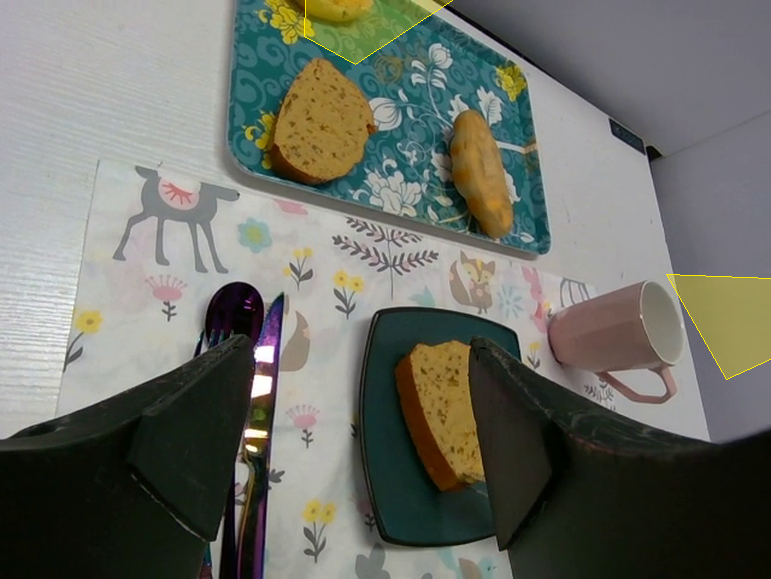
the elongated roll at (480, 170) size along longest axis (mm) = 132
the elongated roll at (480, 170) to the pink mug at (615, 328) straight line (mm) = 198
